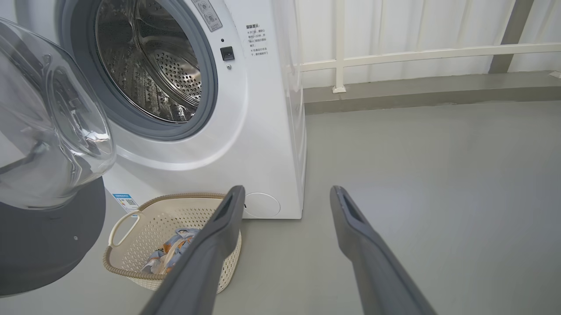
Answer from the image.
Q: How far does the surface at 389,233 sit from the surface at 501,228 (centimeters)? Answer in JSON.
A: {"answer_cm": 26.2}
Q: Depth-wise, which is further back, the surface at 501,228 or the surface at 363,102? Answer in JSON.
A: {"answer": "surface at 363,102"}
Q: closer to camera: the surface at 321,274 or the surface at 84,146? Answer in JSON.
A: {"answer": "surface at 84,146"}
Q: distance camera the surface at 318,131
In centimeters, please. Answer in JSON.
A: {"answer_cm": 102.1}
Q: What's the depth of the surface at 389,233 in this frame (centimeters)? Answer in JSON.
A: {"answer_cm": 53.5}
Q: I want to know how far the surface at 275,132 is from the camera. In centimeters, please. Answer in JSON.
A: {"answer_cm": 43.1}
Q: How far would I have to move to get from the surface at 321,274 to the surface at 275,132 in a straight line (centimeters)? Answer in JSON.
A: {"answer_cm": 33.4}
